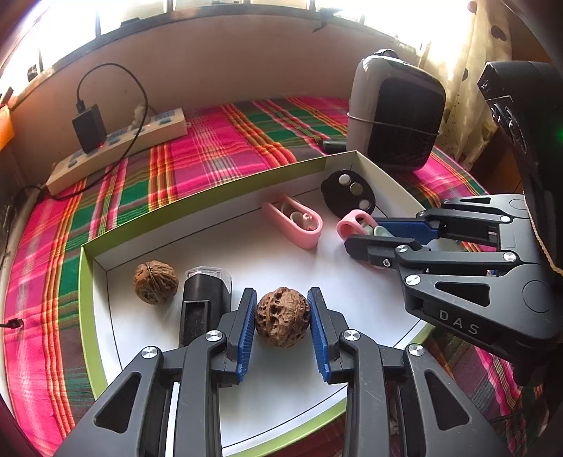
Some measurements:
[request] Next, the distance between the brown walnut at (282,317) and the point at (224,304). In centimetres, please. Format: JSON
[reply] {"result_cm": 3}
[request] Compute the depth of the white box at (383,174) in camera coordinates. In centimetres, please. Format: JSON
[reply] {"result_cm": 17}
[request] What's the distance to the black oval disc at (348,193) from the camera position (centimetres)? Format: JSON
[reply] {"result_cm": 16}
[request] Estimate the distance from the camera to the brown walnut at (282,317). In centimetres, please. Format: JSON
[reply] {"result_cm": 10}
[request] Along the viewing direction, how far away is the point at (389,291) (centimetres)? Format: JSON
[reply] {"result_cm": 14}
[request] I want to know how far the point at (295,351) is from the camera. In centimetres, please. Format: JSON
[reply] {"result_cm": 11}
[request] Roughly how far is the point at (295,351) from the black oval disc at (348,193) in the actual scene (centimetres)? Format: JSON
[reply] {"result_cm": 12}
